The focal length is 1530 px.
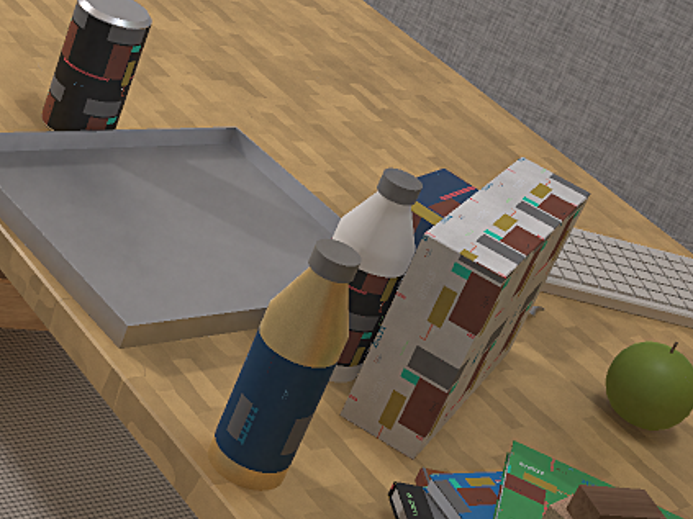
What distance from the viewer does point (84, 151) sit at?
1303mm

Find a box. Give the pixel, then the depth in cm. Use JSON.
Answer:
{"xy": [462, 305], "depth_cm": 103.9}

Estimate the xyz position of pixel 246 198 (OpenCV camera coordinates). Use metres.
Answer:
(-0.088, -0.053, 1.342)

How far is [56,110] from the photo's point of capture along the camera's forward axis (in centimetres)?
130.4

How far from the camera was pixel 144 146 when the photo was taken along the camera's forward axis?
1.356 meters

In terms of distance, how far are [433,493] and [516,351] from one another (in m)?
0.304

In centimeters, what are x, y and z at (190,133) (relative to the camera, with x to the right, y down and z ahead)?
(-14.2, -11.5, 138.5)

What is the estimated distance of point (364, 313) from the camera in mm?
1113

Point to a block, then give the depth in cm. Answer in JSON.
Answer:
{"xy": [615, 513], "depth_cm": 94.6}

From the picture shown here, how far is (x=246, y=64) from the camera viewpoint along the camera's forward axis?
64.04 inches

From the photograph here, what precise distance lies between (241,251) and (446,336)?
0.263 metres

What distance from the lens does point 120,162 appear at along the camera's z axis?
4.298 ft

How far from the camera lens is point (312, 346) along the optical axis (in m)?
0.937

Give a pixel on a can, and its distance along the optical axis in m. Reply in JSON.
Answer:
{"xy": [97, 63], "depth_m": 1.276}

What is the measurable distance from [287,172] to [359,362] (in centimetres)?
28.9

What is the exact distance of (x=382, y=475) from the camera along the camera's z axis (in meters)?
1.060
